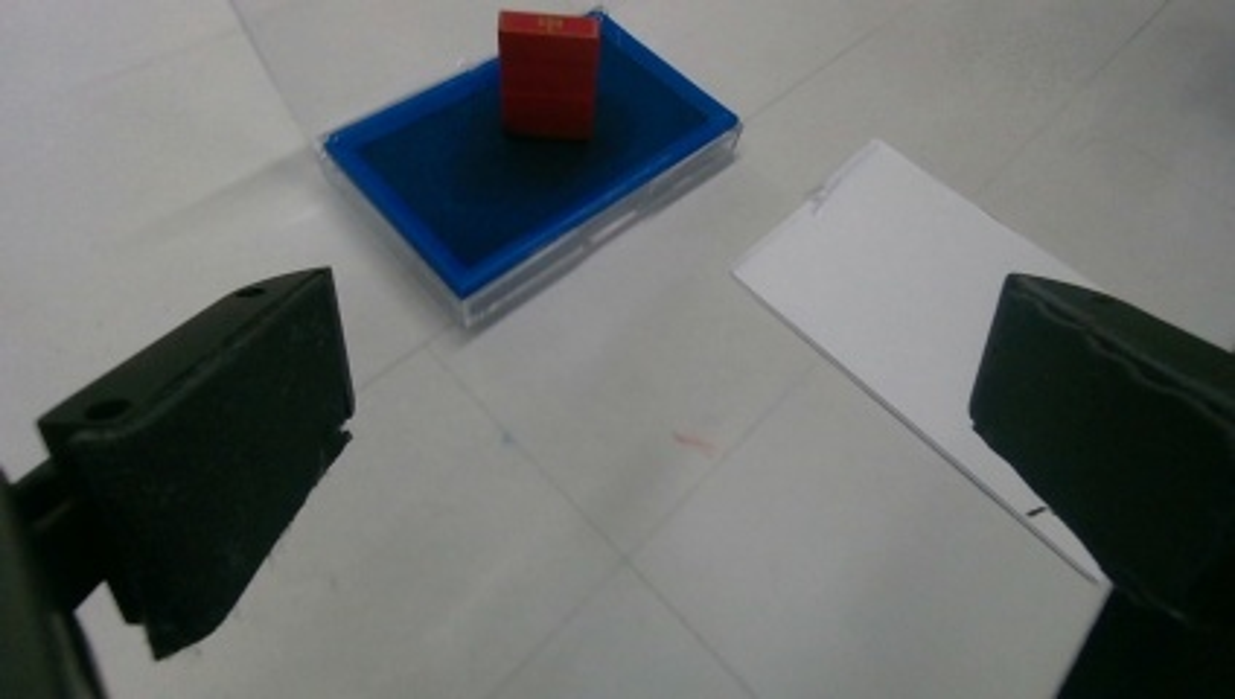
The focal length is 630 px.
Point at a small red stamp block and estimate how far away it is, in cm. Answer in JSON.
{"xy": [546, 42], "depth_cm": 19.8}
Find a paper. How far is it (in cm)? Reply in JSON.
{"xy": [881, 269], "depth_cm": 23.9}
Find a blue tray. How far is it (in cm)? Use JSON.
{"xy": [482, 193], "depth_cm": 21.8}
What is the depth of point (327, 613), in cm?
16.3
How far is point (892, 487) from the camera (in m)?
0.197
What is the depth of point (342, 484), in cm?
17.9
